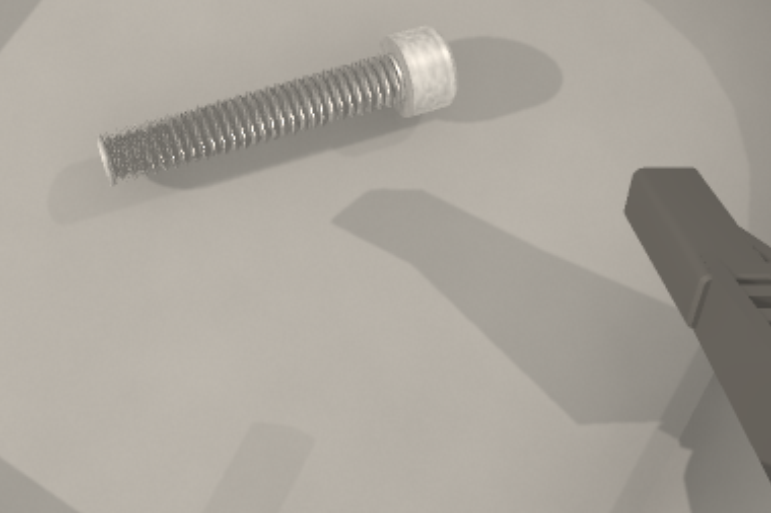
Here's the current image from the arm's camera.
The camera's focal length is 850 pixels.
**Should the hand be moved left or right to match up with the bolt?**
Right

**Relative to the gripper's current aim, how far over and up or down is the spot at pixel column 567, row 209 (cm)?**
6.5 centimetres right; 4.0 centimetres down

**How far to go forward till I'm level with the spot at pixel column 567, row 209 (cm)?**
5.2 centimetres

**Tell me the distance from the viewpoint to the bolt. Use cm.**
18.1 centimetres

